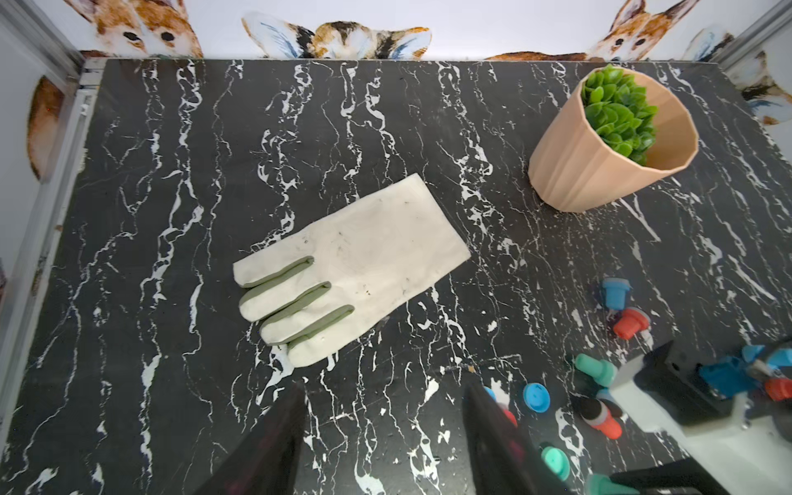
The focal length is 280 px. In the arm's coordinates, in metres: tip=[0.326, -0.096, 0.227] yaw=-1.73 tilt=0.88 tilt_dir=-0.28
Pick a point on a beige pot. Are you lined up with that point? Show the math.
Beige pot: at (591, 170)
Going straight down, the gripper lands at: (360, 377)
Gap right in the image ~ 0.243 m
Gap up in the image ~ 0.193 m
Image right, in the arm's axes = (cos(yaw), sin(yaw)) = (cos(-1.73), sin(-1.73)) = (-0.159, -0.987)
Image up, in the arm's axes = (-sin(yaw), cos(yaw)) = (0.987, -0.159)
Move = gap right * image right + gap up * image up = 0.243 * (-0.159, -0.987) + 0.193 * (0.987, -0.159) = (0.152, -0.271) m
Goal = tip + move = (0.326, -0.096) + (0.152, -0.271) = (0.478, -0.367) m
Distance to move = sqrt(0.152**2 + (-0.271)**2) = 0.311 m
Lined up (within 0.02 m)? 0.311 >= 0.02, so no
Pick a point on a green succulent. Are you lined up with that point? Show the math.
Green succulent: at (616, 114)
Going straight down, the gripper lands at: (360, 377)
Gap right in the image ~ 0.257 m
Gap up in the image ~ 0.237 m
Image right, in the arm's axes = (cos(yaw), sin(yaw)) = (cos(-1.73), sin(-1.73)) = (-0.159, -0.987)
Image up, in the arm's axes = (-sin(yaw), cos(yaw)) = (0.987, -0.159)
Move = gap right * image right + gap up * image up = 0.257 * (-0.159, -0.987) + 0.237 * (0.987, -0.159) = (0.193, -0.291) m
Goal = tip + move = (0.326, -0.096) + (0.193, -0.291) = (0.519, -0.387) m
Distance to move = sqrt(0.193**2 + (-0.291)**2) = 0.349 m
Lined up (within 0.02 m)? 0.349 >= 0.02, so no
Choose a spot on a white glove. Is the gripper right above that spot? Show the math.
White glove: at (365, 252)
Going straight down, the gripper lands at: (360, 377)
Gap right in the image ~ 0.001 m
Gap up in the image ~ 0.127 m
Image right, in the arm's axes = (cos(yaw), sin(yaw)) = (cos(-1.73), sin(-1.73)) = (-0.159, -0.987)
Image up, in the arm's axes = (-sin(yaw), cos(yaw)) = (0.987, -0.159)
Move = gap right * image right + gap up * image up = 0.001 * (-0.159, -0.987) + 0.127 * (0.987, -0.159) = (0.125, -0.021) m
Goal = tip + move = (0.326, -0.096) + (0.125, -0.021) = (0.451, -0.117) m
Distance to move = sqrt(0.125**2 + (-0.021)**2) = 0.127 m
Lined up (within 0.02 m)? 0.127 >= 0.02, so no
